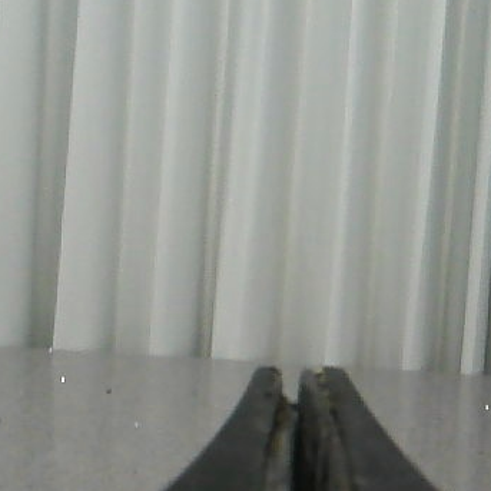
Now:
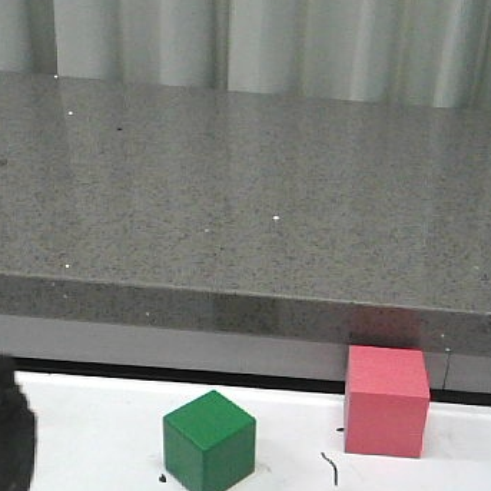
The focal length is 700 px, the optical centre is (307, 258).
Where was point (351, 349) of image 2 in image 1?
out of view
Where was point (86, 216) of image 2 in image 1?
[74, 467]
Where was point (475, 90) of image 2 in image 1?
[439, 356]
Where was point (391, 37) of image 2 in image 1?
[359, 310]
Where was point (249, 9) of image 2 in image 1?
[233, 288]
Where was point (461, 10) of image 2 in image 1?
[419, 287]
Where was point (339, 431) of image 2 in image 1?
out of view
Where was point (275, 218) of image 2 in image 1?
hidden
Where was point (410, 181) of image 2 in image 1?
hidden
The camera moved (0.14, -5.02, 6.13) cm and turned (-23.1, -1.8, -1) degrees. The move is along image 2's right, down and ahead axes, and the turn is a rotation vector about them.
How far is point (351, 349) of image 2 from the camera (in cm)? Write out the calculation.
Same point in image 1: out of view, so can't triangulate
Depth by eye ~ 56.2 cm
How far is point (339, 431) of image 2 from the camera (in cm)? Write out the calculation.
Same point in image 1: out of view, so can't triangulate
Depth by eye ~ 56.3 cm
